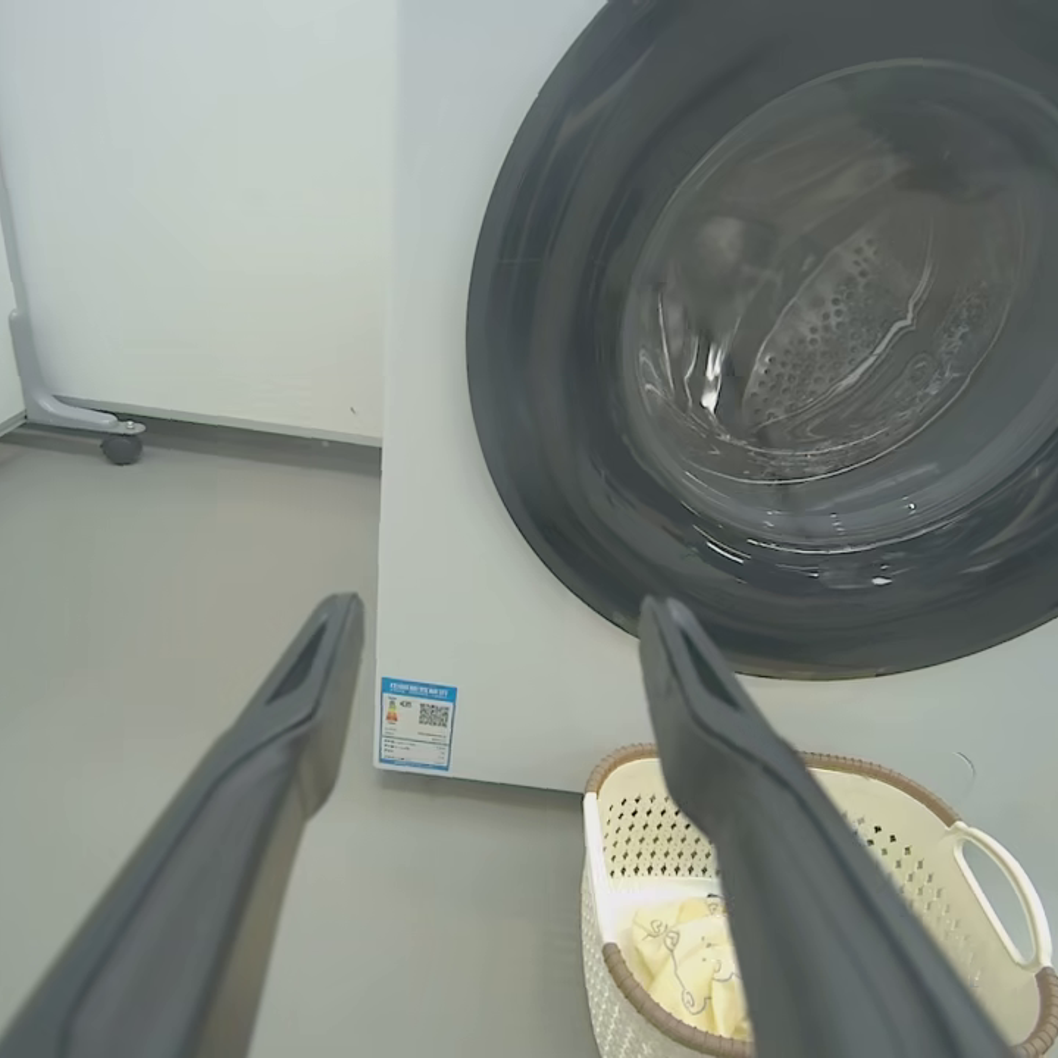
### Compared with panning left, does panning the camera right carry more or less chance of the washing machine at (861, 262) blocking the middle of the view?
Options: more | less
more

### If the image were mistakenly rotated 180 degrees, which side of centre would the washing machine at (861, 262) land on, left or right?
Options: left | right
left

